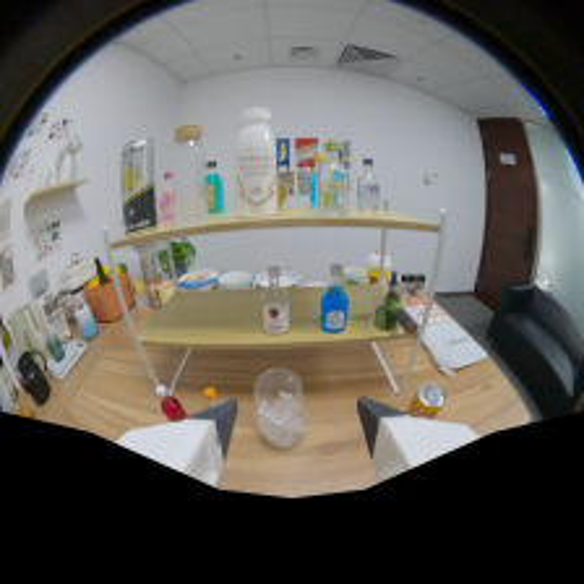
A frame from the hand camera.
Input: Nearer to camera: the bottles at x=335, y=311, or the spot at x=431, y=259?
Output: the bottles at x=335, y=311
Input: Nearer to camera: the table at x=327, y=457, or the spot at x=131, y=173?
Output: the spot at x=131, y=173
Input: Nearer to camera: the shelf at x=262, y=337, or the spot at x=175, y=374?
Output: the shelf at x=262, y=337
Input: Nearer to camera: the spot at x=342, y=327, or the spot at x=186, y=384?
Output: the spot at x=342, y=327
